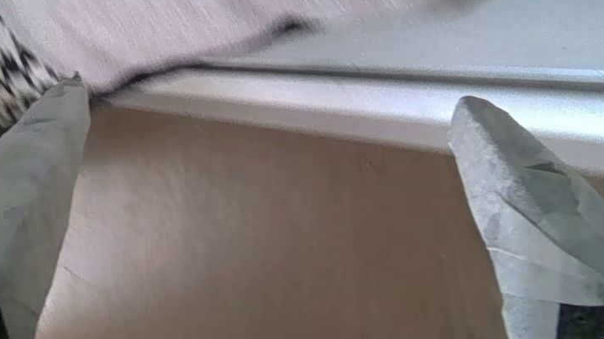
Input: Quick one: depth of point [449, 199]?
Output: Somewhere near 0.309 m.
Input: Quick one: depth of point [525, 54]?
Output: Somewhere near 0.213 m.
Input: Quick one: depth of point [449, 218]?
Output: Somewhere near 0.312 m.
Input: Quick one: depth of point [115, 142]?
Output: Somewhere near 0.493 m.
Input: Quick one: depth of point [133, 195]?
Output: Somewhere near 0.489 m.
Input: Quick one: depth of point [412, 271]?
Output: Somewhere near 0.330 m.
